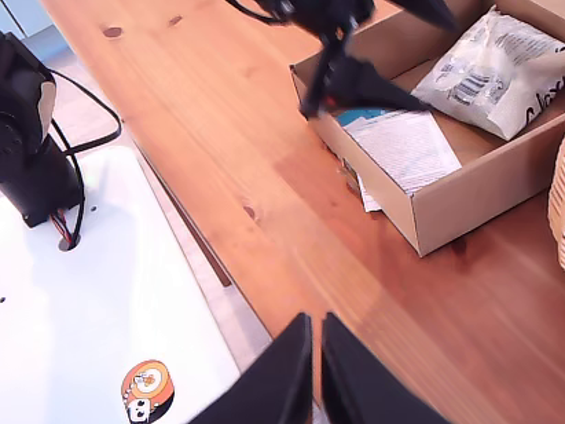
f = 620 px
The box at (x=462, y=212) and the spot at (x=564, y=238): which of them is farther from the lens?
The box at (x=462, y=212), by depth.
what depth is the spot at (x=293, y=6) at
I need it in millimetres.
Looks like 408 mm.
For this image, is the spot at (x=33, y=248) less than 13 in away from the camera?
no
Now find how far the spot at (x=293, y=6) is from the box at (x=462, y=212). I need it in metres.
Looks like 0.182 m.
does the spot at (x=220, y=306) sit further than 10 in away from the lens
yes
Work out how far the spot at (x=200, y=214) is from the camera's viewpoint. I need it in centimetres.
It's roughly 55.2 cm from the lens.
